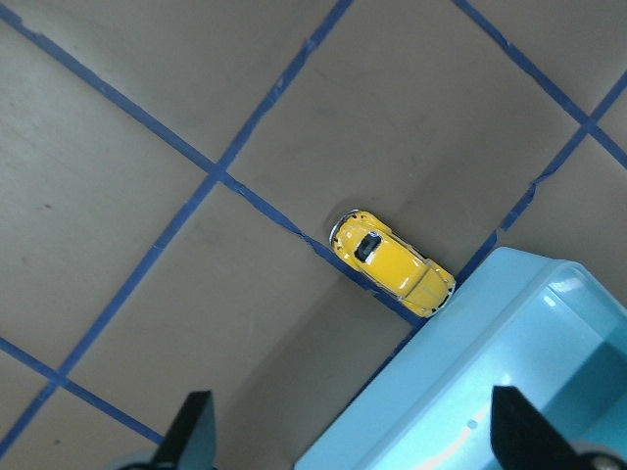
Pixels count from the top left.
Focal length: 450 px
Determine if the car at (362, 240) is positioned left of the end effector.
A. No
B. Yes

A

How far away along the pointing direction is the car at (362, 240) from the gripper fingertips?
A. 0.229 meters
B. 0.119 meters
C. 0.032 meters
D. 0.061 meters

A

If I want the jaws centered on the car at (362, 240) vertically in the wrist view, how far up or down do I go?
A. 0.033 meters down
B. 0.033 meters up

B

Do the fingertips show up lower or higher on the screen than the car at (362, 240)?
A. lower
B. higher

A

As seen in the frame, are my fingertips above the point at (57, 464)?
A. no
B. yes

B

